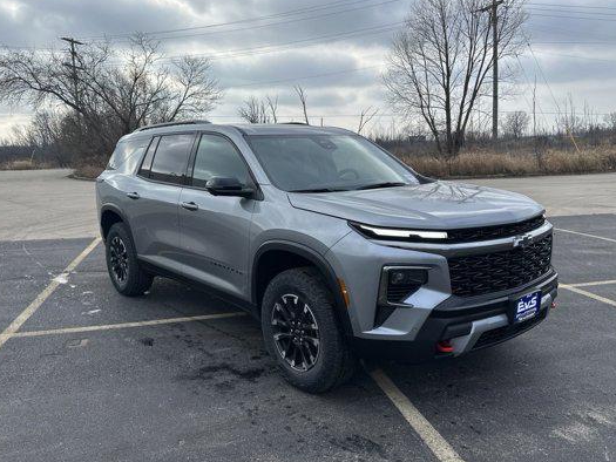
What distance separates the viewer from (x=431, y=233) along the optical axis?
3.16m

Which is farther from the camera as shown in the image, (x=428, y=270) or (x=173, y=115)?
(x=173, y=115)

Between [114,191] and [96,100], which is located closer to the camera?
[114,191]

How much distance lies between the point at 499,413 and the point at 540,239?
116 centimetres

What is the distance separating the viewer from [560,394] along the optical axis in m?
3.64

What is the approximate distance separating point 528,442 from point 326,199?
1.83 meters

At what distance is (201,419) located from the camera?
338cm

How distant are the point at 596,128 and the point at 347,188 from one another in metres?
41.2

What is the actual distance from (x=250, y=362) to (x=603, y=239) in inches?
286

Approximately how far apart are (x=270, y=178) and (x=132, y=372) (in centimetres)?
175

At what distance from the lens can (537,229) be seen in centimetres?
372

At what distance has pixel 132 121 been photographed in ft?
120

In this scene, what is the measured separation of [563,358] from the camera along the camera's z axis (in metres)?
4.24

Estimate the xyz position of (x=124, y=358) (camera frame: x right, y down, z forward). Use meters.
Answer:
(-1.44, 1.00, 4.36)

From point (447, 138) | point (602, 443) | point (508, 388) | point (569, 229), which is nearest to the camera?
point (602, 443)

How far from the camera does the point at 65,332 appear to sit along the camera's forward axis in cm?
499

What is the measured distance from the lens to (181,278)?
489 centimetres

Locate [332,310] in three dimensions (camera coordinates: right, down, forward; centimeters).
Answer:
(15, 49, 341)

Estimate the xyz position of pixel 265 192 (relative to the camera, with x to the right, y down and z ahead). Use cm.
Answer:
(-30, -27, 391)

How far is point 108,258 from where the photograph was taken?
6300mm

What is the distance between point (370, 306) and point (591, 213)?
427 inches

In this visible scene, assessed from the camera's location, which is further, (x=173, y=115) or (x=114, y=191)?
(x=173, y=115)

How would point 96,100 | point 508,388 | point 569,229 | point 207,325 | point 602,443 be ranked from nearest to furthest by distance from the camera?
point 602,443, point 508,388, point 207,325, point 569,229, point 96,100
